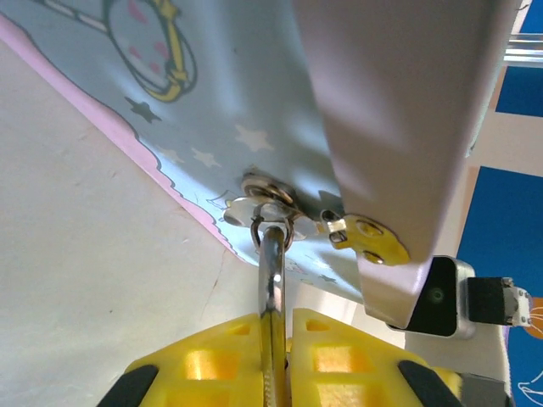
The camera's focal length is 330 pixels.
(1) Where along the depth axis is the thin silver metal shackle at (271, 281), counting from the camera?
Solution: 7.2 cm
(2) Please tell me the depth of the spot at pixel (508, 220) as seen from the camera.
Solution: 55.9 cm
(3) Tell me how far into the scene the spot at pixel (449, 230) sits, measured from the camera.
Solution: 58.5 cm
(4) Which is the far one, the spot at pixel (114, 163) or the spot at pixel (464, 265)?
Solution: the spot at pixel (464, 265)
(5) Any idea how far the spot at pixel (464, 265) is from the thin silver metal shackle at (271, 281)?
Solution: 15.0 cm
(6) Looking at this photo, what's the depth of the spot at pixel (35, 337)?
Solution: 7.7 cm
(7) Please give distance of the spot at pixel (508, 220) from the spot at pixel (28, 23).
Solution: 67.3 cm
